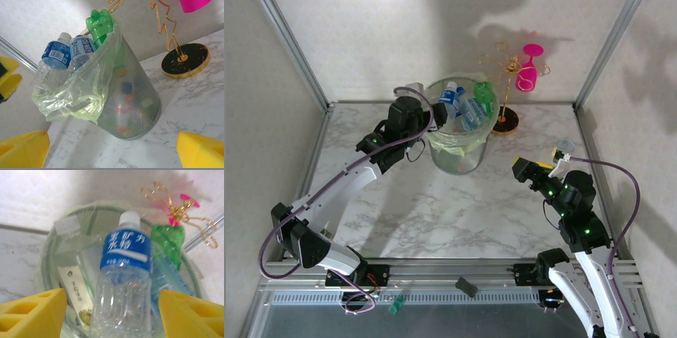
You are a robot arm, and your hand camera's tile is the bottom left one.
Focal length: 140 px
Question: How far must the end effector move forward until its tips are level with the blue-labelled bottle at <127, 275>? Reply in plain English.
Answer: Roughly 46 millimeters ahead of the tips.

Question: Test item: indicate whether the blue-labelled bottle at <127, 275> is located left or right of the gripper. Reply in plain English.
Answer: Right.

